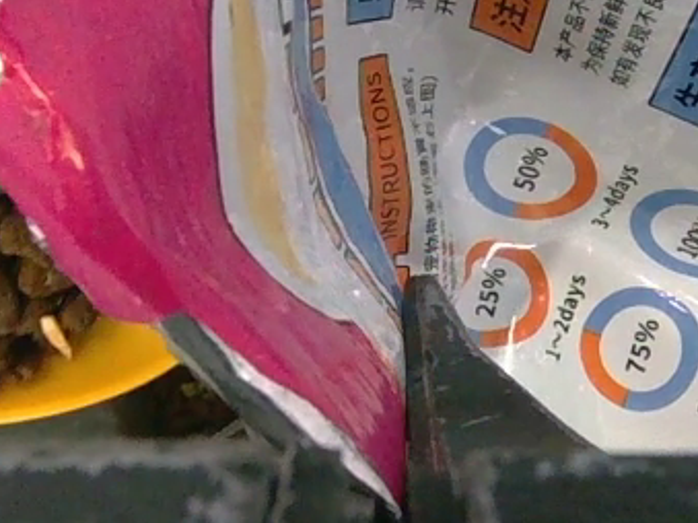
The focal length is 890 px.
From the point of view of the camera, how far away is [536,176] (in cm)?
20.2

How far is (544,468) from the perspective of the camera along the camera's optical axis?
0.113 feet

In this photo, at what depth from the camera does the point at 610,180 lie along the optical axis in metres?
0.199

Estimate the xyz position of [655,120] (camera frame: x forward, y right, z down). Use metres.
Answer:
(0.188, 0.067, -0.031)

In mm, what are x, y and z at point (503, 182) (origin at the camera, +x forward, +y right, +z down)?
(203, 36, -19)

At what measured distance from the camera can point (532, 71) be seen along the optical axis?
0.613 feet

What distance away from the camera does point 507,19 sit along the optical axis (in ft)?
0.588

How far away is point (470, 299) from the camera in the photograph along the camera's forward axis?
21.5 cm

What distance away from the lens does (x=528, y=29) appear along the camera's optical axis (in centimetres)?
18.0

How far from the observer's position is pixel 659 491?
33mm

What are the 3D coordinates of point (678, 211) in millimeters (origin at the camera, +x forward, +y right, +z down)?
(200, 76, -12)

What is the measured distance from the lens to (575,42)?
180 mm

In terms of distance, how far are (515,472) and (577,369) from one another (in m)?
0.190
